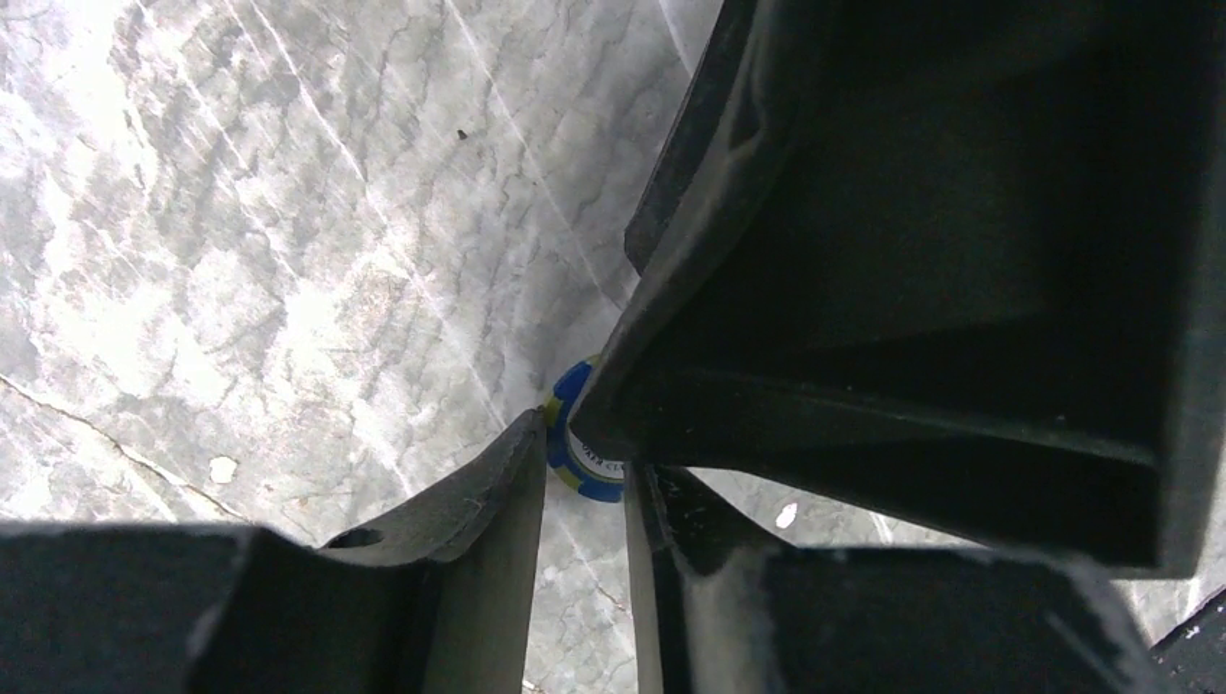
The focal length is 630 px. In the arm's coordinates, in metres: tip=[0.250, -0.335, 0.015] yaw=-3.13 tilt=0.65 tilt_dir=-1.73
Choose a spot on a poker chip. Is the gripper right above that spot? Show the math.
Poker chip: at (593, 476)
Spot straight below the gripper: (584, 417)
Gap right in the image ≈ 0.002 m
Gap up in the image ≈ -0.016 m
Image right, in the arm's axes = (cos(yaw), sin(yaw)) = (cos(-3.13), sin(-3.13)) = (-1.000, -0.012)
Image up, in the arm's axes = (-sin(yaw), cos(yaw)) = (0.012, -1.000)
Move = gap right * image right + gap up * image up = 0.002 * (-1.000, -0.012) + (-0.016) * (0.012, -1.000) = (-0.002, 0.016) m
Goal = tip + move = (0.250, -0.335) + (-0.002, 0.016) = (0.248, -0.319) m
Length of the move = sqrt((-0.002)^2 + 0.016^2) = 0.016 m
Lined up (within 0.02 m)? 0.016 < 0.02, so yes
